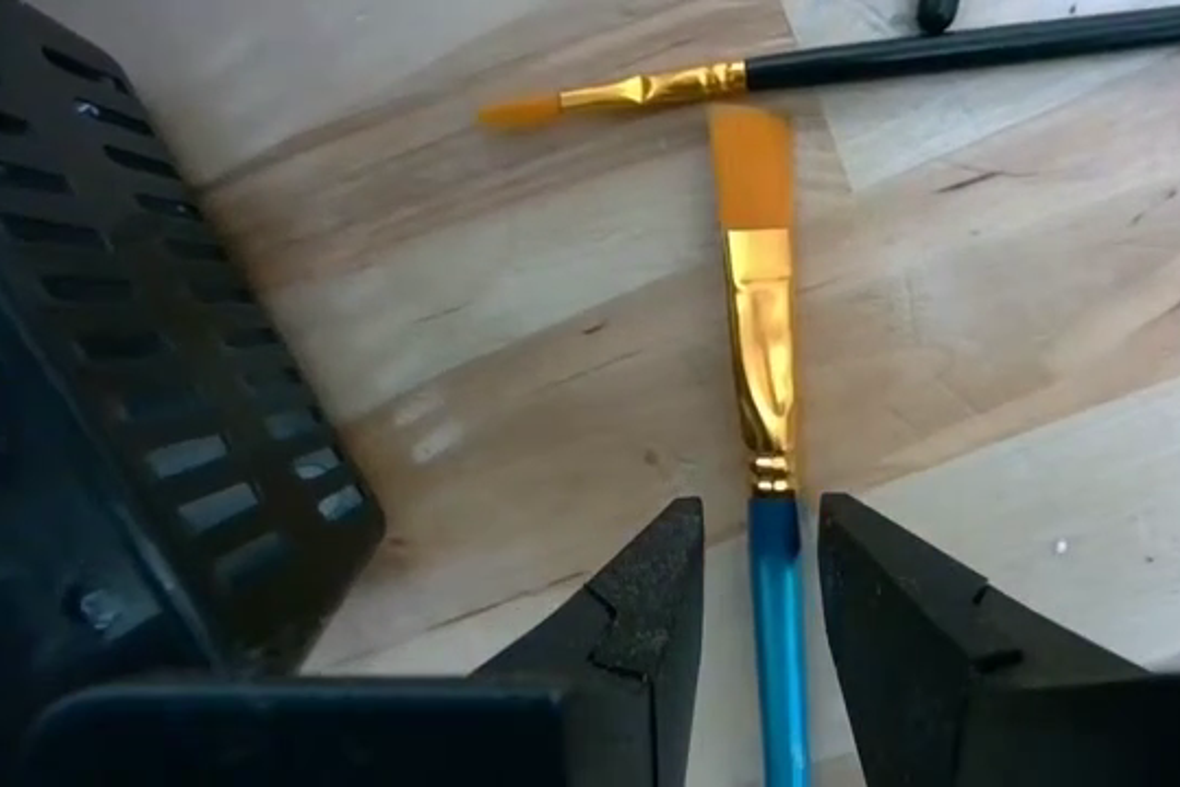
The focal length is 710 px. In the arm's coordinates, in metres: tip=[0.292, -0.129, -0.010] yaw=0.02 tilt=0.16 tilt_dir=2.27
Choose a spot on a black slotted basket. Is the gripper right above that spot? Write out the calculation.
Black slotted basket: pixel (143, 374)
Where the gripper would land: (760, 523)
Gap right in the picture ≈ -0.070 m
Gap up in the picture ≈ 0.028 m
Picture right, in the arm's axes = (cos(yaw), sin(yaw)) = (cos(0.02), sin(0.02)) = (1.000, 0.020)
Picture up, in the arm's axes = (-sin(yaw), cos(yaw)) = (-0.020, 1.000)
Move = gap right · picture right + gap up · picture up = -0.070 · (1.000, 0.020) + 0.028 · (-0.020, 1.000) = (-0.071, 0.027) m
Target = tip + move = (0.292, -0.129) + (-0.071, 0.027) = (0.221, -0.102) m
Length of the move = √((-0.071)² + 0.027²) = 0.076 m
Lined up (within 0.02 m)? 0.076 ≥ 0.02, so no
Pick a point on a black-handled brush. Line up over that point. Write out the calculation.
Black-handled brush: pixel (905, 51)
Where the gripper would land: (760, 523)
Gap right in the picture ≈ 0.018 m
Gap up in the picture ≈ 0.068 m
Picture right, in the arm's axes = (cos(yaw), sin(yaw)) = (cos(0.02), sin(0.02)) = (1.000, 0.020)
Picture up, in the arm's axes = (-sin(yaw), cos(yaw)) = (-0.020, 1.000)
Move = gap right · picture right + gap up · picture up = 0.018 · (1.000, 0.020) + 0.068 · (-0.020, 1.000) = (0.017, 0.068) m
Target = tip + move = (0.292, -0.129) + (0.017, 0.068) = (0.309, -0.061) m
Length of the move = √(0.017² + 0.068²) = 0.070 m
Lined up before the move (within 0.02 m)? 0.070 ≥ 0.02, so no
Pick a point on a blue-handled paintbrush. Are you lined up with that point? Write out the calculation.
Blue-handled paintbrush: pixel (754, 348)
Where the gripper would land: (760, 523)
Gap right in the picture ≈ -0.001 m
Gap up in the picture ≈ 0.028 m
Picture right, in the arm's axes = (cos(yaw), sin(yaw)) = (cos(0.02), sin(0.02)) = (1.000, 0.020)
Picture up, in the arm's axes = (-sin(yaw), cos(yaw)) = (-0.020, 1.000)
Move = gap right · picture right + gap up · picture up = -0.001 · (1.000, 0.020) + 0.028 · (-0.020, 1.000) = (-0.002, 0.028) m
Target = tip + move = (0.292, -0.129) + (-0.002, 0.028) = (0.290, -0.101) m
Length of the move = √((-0.002)² + 0.028²) = 0.028 m
Lined up (within 0.02 m)? 0.028 ≥ 0.02, so no
